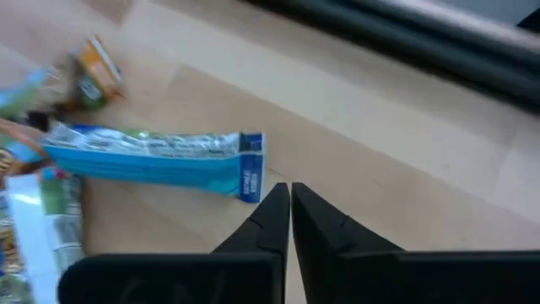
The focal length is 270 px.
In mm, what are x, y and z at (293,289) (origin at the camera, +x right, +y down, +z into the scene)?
(13, 74, 145)

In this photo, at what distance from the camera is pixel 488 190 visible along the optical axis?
0.140 m

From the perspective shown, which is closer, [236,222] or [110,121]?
[236,222]

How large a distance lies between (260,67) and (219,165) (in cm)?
6.8

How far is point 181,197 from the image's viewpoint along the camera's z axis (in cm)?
16.2

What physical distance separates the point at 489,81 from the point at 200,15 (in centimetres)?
17.3

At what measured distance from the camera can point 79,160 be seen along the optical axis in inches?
5.81

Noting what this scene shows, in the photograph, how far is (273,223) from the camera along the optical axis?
0.071 m

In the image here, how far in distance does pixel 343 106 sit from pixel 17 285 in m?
0.198

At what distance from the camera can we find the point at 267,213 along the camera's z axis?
0.077 m

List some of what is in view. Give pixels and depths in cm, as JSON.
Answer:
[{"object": "blue bar", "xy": [152, 160], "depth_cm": 14.0}]

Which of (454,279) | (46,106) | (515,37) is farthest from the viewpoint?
(46,106)

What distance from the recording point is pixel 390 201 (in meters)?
0.146

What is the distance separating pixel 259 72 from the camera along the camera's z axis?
6.60 inches

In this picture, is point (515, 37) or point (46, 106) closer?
point (515, 37)

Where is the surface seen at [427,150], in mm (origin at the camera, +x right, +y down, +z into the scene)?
(86, 0, 147)

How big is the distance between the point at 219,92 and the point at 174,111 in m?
0.031

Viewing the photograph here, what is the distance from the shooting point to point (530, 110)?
143 mm
